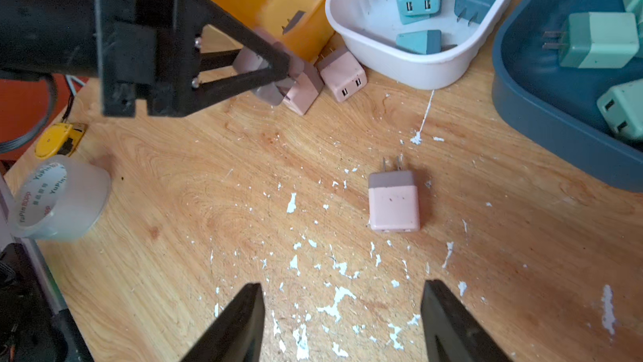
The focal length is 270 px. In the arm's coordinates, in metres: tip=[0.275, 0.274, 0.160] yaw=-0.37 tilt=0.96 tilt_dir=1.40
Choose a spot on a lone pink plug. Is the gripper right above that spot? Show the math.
Lone pink plug: at (393, 202)
Going straight down, the gripper lands at: (391, 291)
Error right in the image ≈ 0.009 m
Error up in the image ≈ 0.062 m
Image right, in the arm's axes = (cos(yaw), sin(yaw)) = (cos(-0.37), sin(-0.37)) = (0.932, -0.362)
Image up, in the arm's axes = (-sin(yaw), cos(yaw)) = (0.362, 0.932)
Move = error right × image right + error up × image up = 0.009 × (0.932, -0.362) + 0.062 × (0.362, 0.932) = (0.031, 0.055) m
New position = tip + move = (0.275, 0.274) + (0.031, 0.055) = (0.306, 0.329) m
Distance to move = √(0.031² + 0.055²) = 0.063 m
Lined up (within 0.02 m)? 0.063 ≥ 0.02, so no
